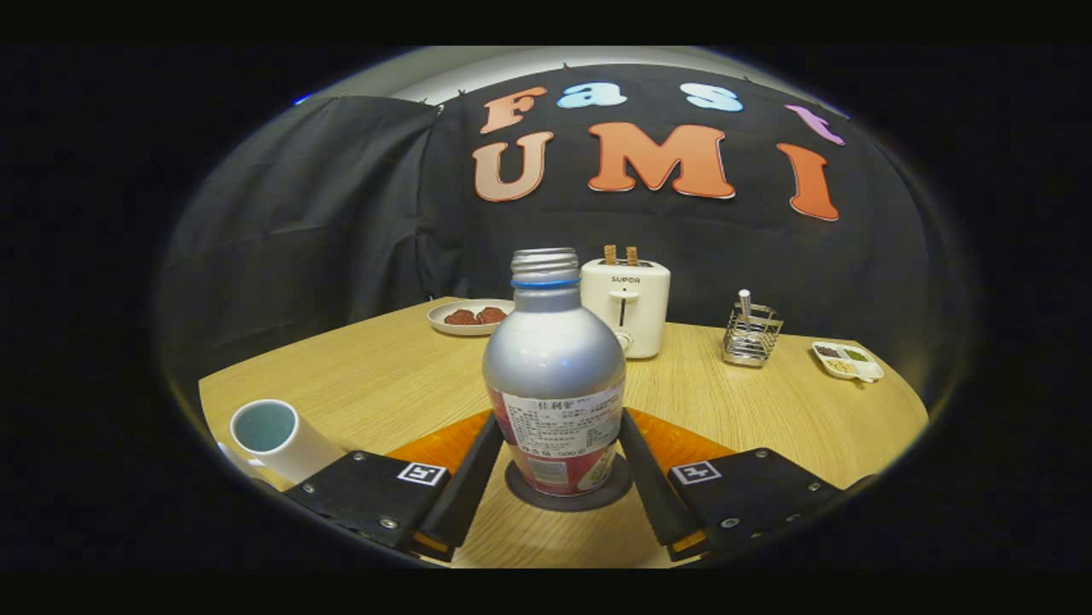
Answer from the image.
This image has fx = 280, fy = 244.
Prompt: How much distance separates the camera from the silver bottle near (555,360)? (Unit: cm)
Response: 10.0 centimeters

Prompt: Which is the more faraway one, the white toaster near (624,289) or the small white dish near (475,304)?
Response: the small white dish

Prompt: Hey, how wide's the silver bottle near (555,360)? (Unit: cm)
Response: 5.8 centimeters

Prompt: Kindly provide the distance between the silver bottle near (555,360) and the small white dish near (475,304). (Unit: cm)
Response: 65.9 centimeters

